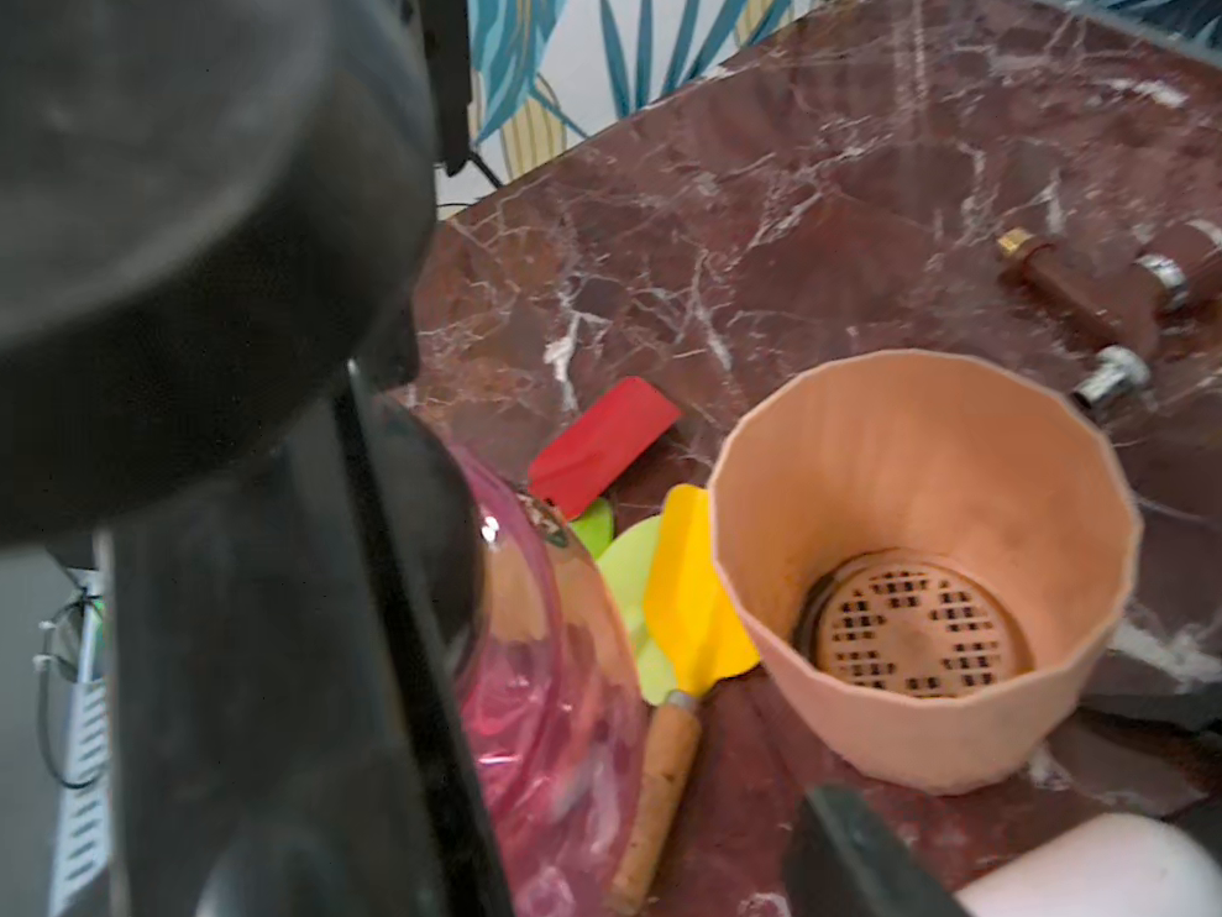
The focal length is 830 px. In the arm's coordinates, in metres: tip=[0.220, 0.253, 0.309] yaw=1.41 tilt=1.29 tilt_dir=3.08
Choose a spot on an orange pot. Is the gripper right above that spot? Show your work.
Orange pot: at (919, 577)
Spot straight below the gripper: below the image
Offset right in the image: about 0.104 m
Offset up in the image: about 0.177 m
Image right, in the arm's axes = (cos(yaw), sin(yaw)) = (cos(1.41), sin(1.41)) = (0.160, 0.987)
Image up, in the arm's axes = (-sin(yaw), cos(yaw)) = (-0.987, 0.160)
Move = offset right * image right + offset up * image up = 0.104 * (0.160, 0.987) + 0.177 * (-0.987, 0.160) = (-0.158, 0.131) m
Target = tip + move = (0.220, 0.253) + (-0.158, 0.131) = (0.062, 0.384) m
Length of the move = sqrt((-0.158)^2 + 0.131^2) = 0.205 m
Lined up (within 0.02 m)? 0.205 >= 0.02, so no
